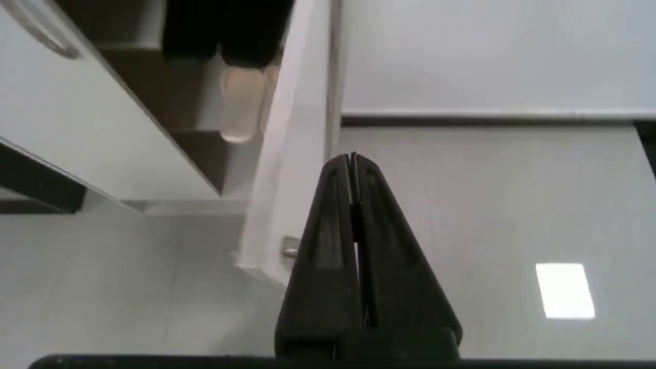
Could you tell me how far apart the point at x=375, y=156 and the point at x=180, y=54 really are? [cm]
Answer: 72.8 cm.
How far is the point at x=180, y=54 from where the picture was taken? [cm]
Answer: 46.7 cm.
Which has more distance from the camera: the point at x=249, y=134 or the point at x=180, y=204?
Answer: The point at x=180, y=204.
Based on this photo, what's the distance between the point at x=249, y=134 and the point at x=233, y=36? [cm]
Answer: 27.4 cm.
